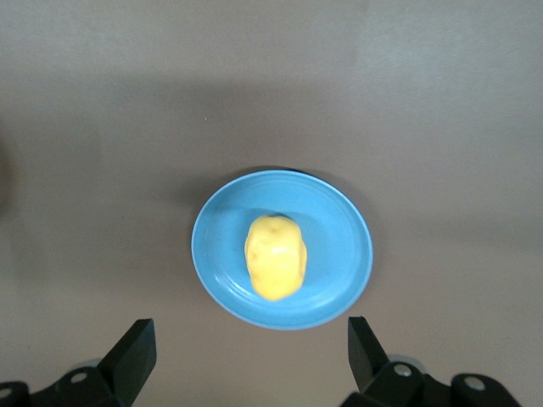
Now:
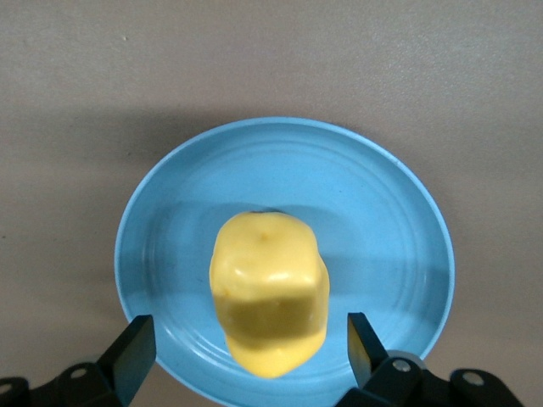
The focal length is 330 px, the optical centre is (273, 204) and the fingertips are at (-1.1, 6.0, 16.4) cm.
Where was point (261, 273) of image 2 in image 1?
[272, 247]
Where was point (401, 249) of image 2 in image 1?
[347, 239]
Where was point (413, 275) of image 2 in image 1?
[353, 253]
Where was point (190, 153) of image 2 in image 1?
[237, 184]
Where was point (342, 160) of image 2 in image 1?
[318, 191]
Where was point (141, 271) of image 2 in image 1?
[204, 243]
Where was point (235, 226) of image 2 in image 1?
[260, 223]
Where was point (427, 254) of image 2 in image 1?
[360, 243]
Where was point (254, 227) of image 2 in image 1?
[269, 224]
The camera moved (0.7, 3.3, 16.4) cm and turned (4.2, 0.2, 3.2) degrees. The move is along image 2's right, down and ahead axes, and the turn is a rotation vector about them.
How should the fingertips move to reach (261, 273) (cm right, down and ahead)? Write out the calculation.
Same point in image 1: (272, 247)
Lens distortion: small
Corrected for the turn = (272, 247) rotated by (-4.2, -0.2, -3.2) degrees = (274, 272)
Disparity in x = 274 - 261 = 13 px
Pixels from centre = 274 - 273 = 1 px
Depth = (focal length * move right - pixels from centre * move ahead) / disparity = (330 * 0.7 - 1 * 16.4) / 13 = (231 - 16.4) / 13 = 214.6 / 13 = 16.5 cm
Right of the camera = (x - centre x) * depth / focal length = (261 - 273) * 16.5 / 330 = -0.6 cm
Down from the camera = (y - centre y) * depth / focal length = (273 - 204) * 16.5 / 330 = 3.5 cm
From the fingertips = (right, down, depth) - fingertips = (-0.6, 3.5, 16.5) - (-1.1, 6.0, 16.4) = (0.5, -2.5, 0.1) cm
Between the fingers? no
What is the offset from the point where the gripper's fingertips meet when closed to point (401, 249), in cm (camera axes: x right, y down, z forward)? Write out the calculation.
Same point in image 1: (347, 239)
Lens distortion: small
Corrected for the turn = (347, 239) rotated by (-4.2, -0.2, -3.2) degrees = (349, 259)
Disparity in x = 349 - 401 = -52 px
Pixels from centre = 349 - 273 = 76 px
Depth = (focal length * move right - pixels from centre * move ahead) / disparity = (330 * 0.7 - 76 * 16.4) / (-52) = (231 - 1246.4) / (-52) = -1015.4 / (-52) = 19.5 cm
Right of the camera = (x - centre x) * depth / focal length = (401 - 273) * 19.5 / 330 = 7.6 cm
Down from the camera = (y - centre y) * depth / focal length = (249 - 204) * 19.5 / 330 = 2.7 cm
From the fingertips = (right, down, depth) - fingertips = (7.6, 2.7, 19.5) - (-1.1, 6.0, 16.4) = (8.7, -3.3, 3.1) cm
Between the fingers? no
